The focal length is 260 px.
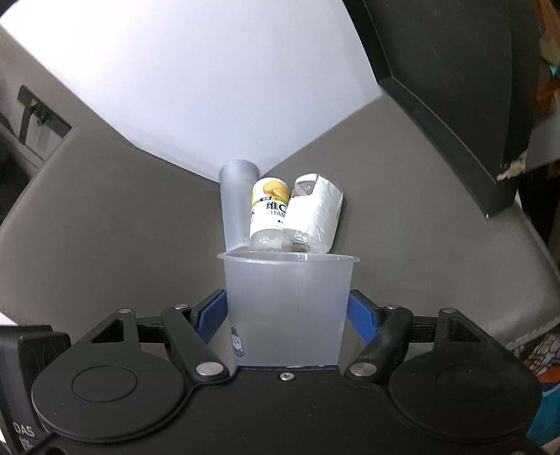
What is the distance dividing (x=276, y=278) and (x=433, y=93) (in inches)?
12.35

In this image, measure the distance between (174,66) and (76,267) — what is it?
13.54 inches

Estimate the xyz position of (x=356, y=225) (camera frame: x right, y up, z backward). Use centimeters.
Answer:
(8.3, 1.7, -30.8)

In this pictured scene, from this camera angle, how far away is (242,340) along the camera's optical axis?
0.13 m

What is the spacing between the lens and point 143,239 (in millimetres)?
343

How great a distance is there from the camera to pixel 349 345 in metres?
0.23

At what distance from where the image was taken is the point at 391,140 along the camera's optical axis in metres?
0.33

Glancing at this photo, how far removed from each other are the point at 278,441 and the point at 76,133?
506mm

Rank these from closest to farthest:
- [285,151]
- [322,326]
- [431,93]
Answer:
1. [322,326]
2. [431,93]
3. [285,151]

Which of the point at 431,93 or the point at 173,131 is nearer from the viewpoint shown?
the point at 431,93

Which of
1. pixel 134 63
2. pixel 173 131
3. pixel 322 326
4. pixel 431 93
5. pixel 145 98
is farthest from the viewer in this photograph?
pixel 173 131

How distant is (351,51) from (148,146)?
1.382ft

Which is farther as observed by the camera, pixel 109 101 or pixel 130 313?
pixel 109 101

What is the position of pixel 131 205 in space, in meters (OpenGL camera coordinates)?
(-0.245, 0.054, -0.352)

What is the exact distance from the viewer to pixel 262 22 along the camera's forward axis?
30.4 cm

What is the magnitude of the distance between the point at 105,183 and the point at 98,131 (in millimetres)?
127

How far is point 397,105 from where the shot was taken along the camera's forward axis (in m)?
0.36

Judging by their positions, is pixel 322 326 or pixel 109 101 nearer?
pixel 322 326

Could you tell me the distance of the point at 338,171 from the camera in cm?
37.0

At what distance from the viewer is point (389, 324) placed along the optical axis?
8.4cm

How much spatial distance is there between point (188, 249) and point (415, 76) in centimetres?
43.2

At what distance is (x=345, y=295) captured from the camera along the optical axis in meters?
0.13

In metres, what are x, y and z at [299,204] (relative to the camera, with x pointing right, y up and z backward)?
(0.014, 0.042, -0.310)
